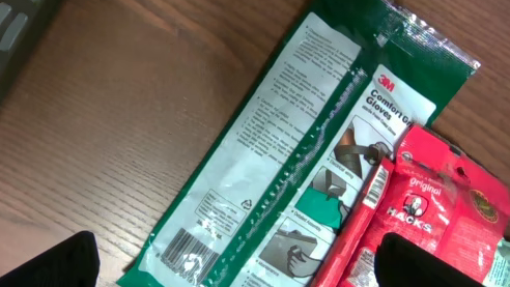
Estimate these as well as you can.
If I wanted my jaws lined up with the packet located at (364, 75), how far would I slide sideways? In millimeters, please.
102 mm to the right, roughly.
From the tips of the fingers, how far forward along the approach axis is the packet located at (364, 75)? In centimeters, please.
18.6 cm or so.
